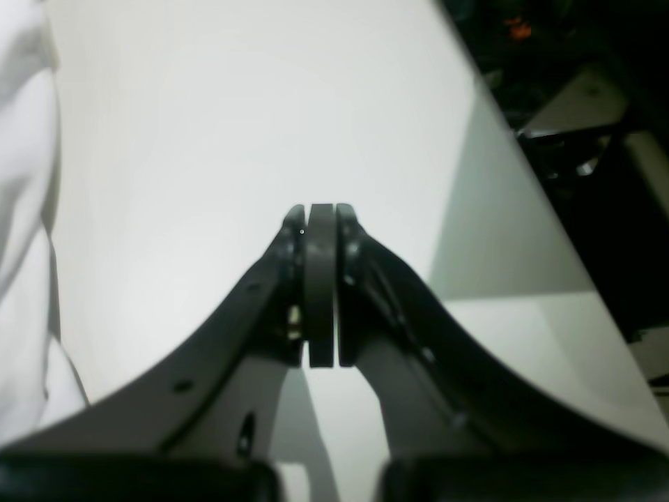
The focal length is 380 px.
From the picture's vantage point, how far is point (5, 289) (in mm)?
178

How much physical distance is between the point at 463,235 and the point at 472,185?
51 mm

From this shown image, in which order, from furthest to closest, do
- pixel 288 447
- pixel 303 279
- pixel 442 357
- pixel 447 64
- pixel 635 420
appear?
pixel 447 64
pixel 635 420
pixel 288 447
pixel 303 279
pixel 442 357

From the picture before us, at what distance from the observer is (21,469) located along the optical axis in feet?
0.124

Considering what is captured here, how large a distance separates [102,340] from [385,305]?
0.526 ft

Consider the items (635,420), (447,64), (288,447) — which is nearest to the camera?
(288,447)

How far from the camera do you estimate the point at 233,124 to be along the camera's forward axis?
0.848 feet

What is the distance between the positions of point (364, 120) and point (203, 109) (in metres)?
0.118

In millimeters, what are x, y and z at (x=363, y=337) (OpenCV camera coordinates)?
(7, 21, 92)

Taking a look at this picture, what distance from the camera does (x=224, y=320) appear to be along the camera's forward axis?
0.074 metres

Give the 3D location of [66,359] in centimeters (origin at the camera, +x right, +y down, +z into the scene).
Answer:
(-11.9, 4.8, 17.5)

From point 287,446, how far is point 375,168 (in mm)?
190

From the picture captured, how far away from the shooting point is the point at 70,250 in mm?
194

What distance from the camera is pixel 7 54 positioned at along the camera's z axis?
0.718ft

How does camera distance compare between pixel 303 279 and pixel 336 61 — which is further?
pixel 336 61

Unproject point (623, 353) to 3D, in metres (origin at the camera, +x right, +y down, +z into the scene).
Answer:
(0.224, 0.079, 0.284)

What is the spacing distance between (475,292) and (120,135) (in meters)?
0.246

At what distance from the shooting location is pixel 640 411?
0.266m

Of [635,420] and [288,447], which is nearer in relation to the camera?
[288,447]

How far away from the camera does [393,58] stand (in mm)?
343

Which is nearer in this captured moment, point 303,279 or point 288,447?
point 303,279

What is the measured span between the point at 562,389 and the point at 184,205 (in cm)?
27.0

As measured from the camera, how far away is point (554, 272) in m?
0.295
